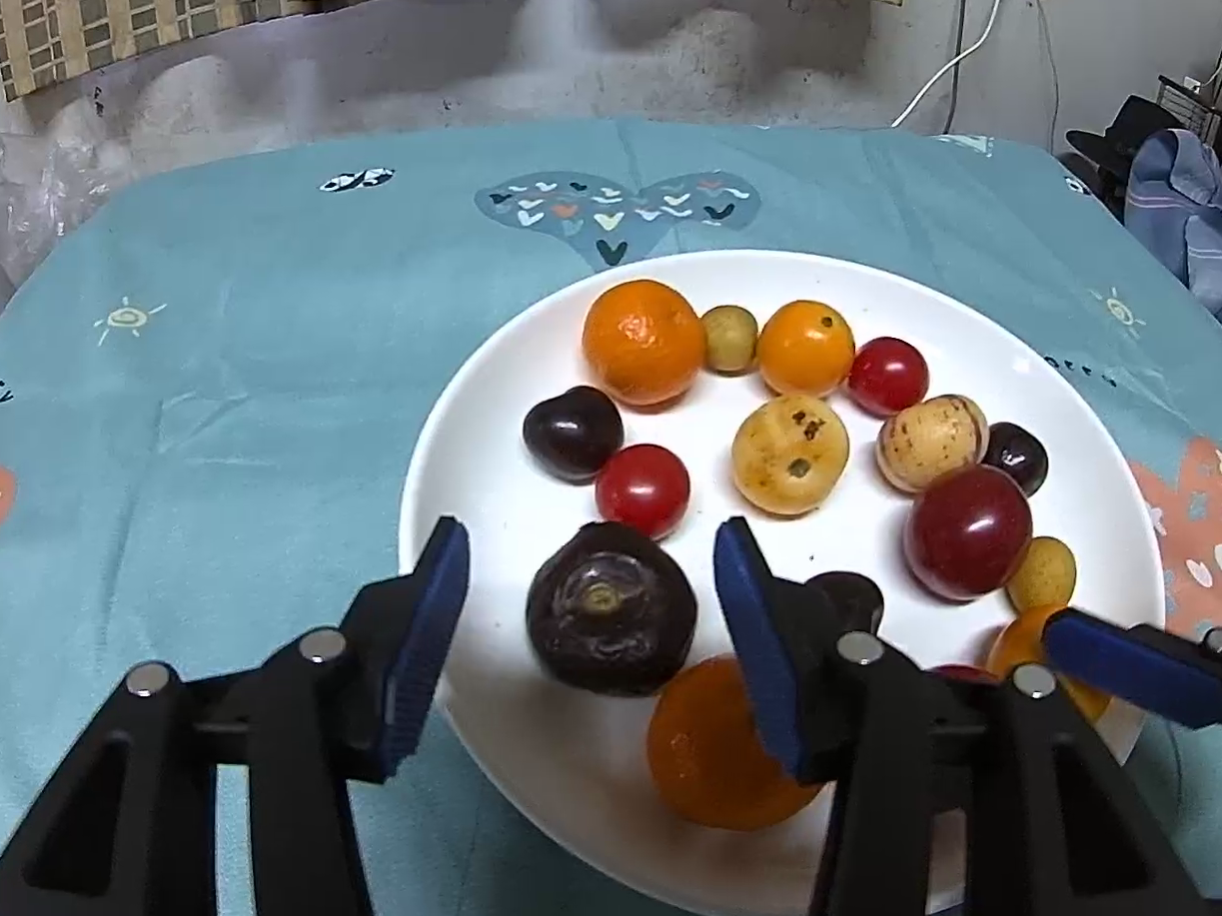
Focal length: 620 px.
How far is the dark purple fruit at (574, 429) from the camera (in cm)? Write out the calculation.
Physical span ≈ 3.1 cm
Opposite edges: (541, 463), (608, 396)
Apparent span = √((608 - 541)² + (463 - 396)²) = 95 px
Depth = focal length × physical span / apparent span = 620 × 3.1 / 95 = 20.2 cm
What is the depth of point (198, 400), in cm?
23.3
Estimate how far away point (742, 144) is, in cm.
42.0
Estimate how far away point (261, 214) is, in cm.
36.2
